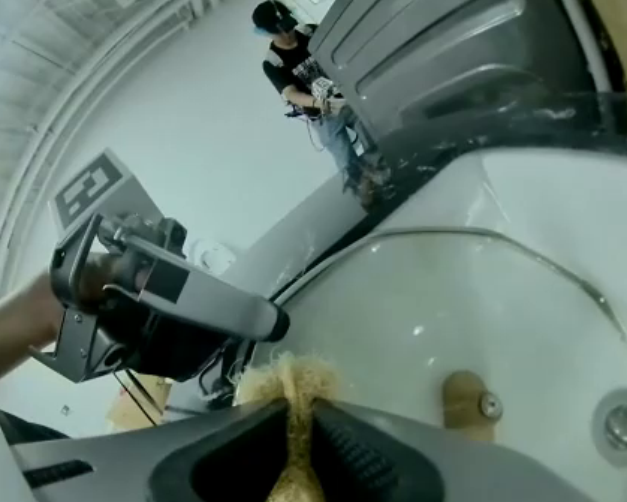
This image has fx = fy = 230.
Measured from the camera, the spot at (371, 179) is 28.1 centimetres away.
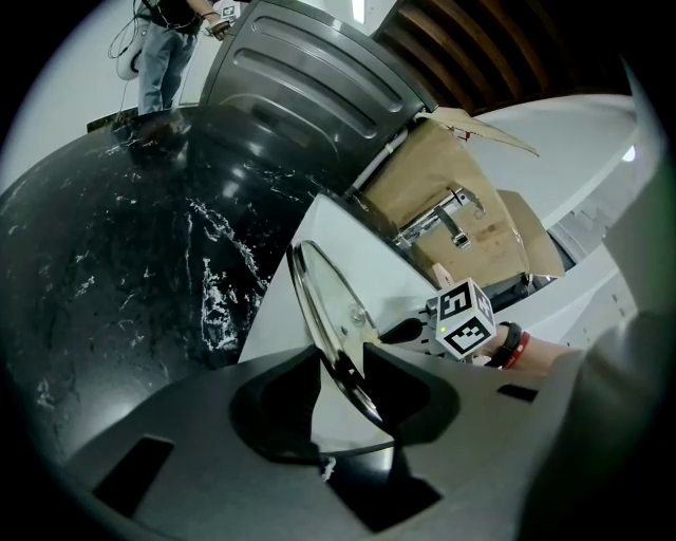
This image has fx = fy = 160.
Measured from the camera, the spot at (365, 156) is 38.8 centimetres away.
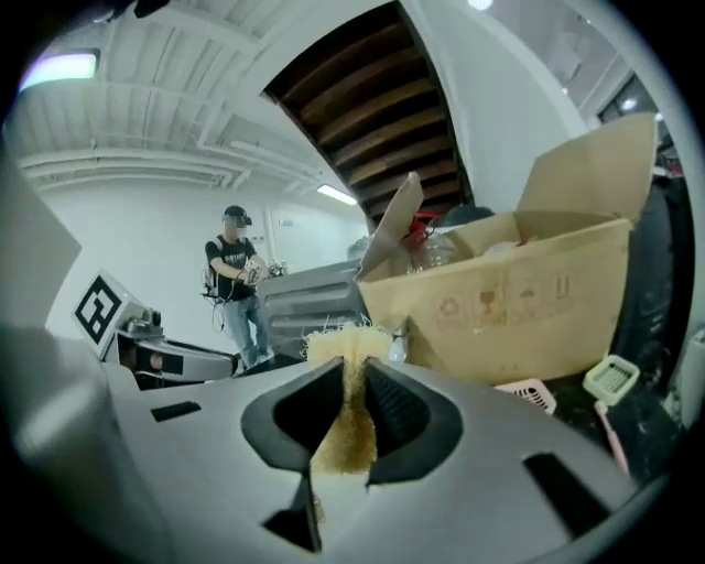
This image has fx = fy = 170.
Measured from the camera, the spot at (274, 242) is 236.6 centimetres away.
